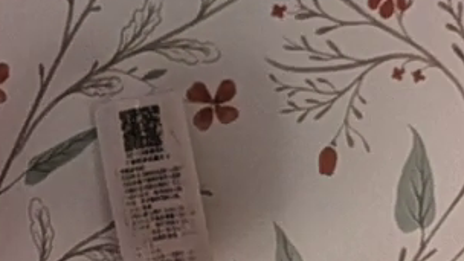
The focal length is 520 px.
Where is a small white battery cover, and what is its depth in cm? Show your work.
Pixel: (145, 144)
Edges: (111, 213), (200, 196)
Size in the image = sqrt((200 - 111)^2 + (213 - 196)^2) = 91 px
Physical size: about 2.4 cm
Depth = focal length * physical size / size in the image = 520 * 2.4 / 91 = 13.7 cm
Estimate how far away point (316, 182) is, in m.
0.14
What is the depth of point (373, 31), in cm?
14.4
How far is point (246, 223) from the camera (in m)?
0.14
